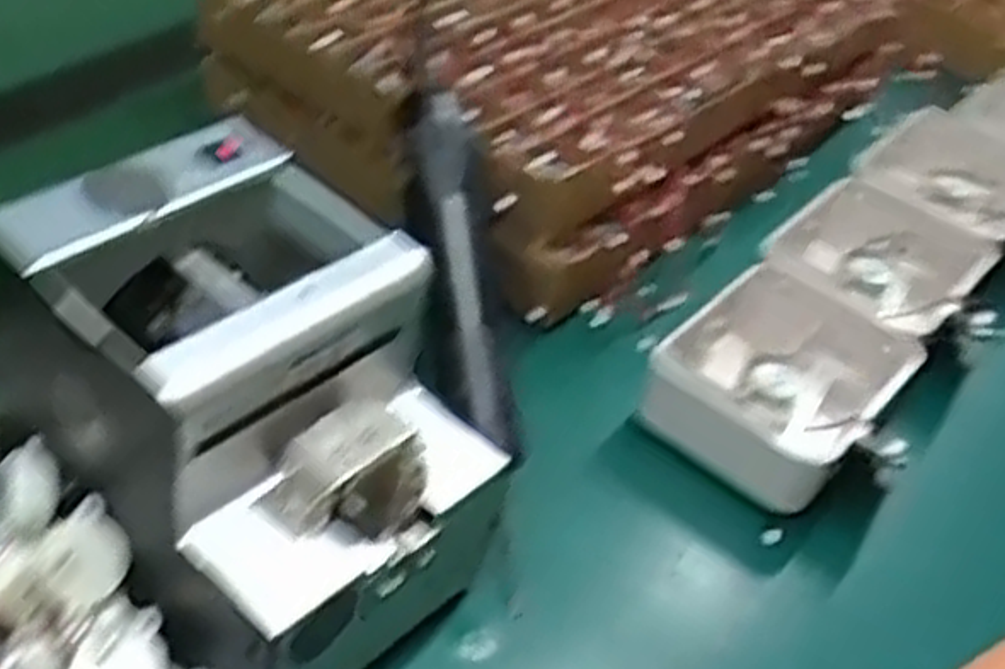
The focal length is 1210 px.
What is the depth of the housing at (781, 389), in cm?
62.0
